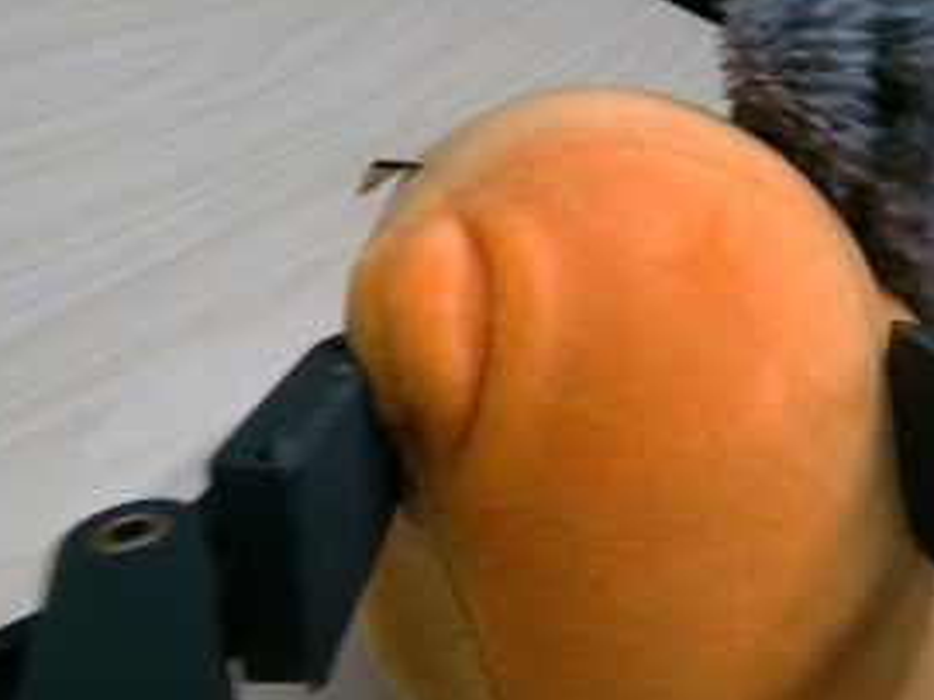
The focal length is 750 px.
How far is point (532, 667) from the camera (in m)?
0.080
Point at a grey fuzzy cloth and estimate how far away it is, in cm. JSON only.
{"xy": [866, 74], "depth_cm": 11.6}
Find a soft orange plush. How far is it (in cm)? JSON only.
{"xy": [653, 574], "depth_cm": 7.8}
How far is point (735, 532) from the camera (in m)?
0.078
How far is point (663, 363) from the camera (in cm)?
7.9
